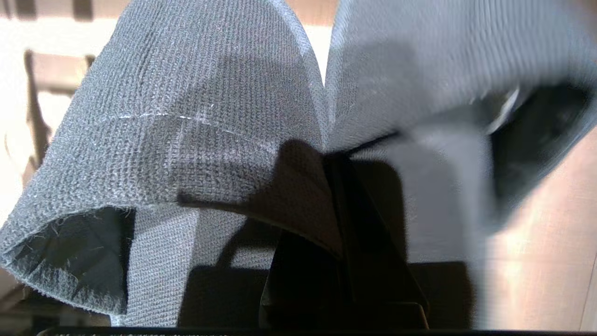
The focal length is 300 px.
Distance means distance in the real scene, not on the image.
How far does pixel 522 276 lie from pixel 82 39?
75.5cm

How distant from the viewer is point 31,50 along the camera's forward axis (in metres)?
0.44

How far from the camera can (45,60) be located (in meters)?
0.44

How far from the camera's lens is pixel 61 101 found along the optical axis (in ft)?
1.47

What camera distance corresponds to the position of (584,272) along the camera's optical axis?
477mm

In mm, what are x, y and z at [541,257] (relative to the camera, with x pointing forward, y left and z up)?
(466, -376, -139)

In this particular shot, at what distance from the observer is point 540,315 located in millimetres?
488

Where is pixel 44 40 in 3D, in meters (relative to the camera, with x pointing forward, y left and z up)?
(0.435, 0.372, 0.186)

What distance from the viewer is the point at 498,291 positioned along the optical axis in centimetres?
47.5

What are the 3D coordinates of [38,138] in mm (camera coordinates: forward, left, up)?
(458, 401, 45)

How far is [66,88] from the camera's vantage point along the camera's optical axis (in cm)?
44.5

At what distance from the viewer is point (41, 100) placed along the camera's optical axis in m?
0.45

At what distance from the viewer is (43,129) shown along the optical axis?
457mm
